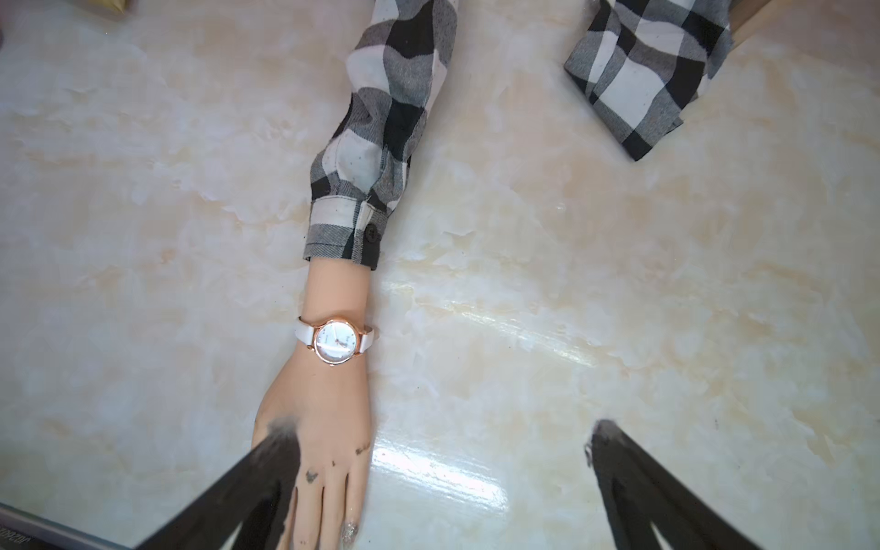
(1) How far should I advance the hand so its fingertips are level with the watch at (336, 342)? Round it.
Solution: Roughly 11 cm ahead of the tips.
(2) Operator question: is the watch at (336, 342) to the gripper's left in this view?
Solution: Yes
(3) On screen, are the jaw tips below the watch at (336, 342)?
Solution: Yes.
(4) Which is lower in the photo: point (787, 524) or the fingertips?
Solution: Point (787, 524) is lower in the photo.
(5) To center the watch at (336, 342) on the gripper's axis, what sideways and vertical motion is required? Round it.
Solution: It's 7 cm to the left and 5 cm down.
